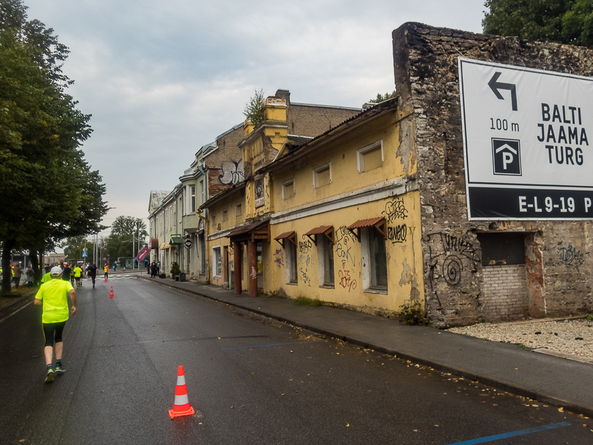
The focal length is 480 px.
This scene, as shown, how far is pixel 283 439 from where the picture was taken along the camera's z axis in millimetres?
4655

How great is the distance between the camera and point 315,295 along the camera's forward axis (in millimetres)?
16649

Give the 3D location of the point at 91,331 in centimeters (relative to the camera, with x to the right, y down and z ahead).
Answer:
(-517, 275, 1224)

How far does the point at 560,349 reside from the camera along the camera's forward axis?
8166 millimetres

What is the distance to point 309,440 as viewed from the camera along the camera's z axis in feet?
15.1

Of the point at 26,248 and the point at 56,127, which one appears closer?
the point at 56,127

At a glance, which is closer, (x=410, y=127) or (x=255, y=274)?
(x=410, y=127)

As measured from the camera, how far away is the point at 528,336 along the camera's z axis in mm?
9502

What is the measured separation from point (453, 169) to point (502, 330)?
379 centimetres

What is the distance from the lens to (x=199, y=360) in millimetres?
8422

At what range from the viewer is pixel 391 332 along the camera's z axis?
10.3 m

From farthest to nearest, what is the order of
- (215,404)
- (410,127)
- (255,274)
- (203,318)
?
(255,274) > (203,318) > (410,127) > (215,404)

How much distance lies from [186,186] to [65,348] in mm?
30111

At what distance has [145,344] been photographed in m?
10.1

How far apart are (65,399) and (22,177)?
38.9 feet

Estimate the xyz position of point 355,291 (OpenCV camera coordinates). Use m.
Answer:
(1.72, 2.00, 14.00)

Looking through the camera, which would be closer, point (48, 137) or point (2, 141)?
point (2, 141)

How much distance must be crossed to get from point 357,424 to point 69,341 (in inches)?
318

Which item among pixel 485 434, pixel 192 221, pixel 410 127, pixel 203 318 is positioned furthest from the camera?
pixel 192 221

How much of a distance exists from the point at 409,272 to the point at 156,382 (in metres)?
6.63

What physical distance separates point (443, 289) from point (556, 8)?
55.9 ft

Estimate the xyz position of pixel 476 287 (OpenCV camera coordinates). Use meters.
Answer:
(4.22, 1.53, 11.16)

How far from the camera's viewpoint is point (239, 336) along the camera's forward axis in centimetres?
1102
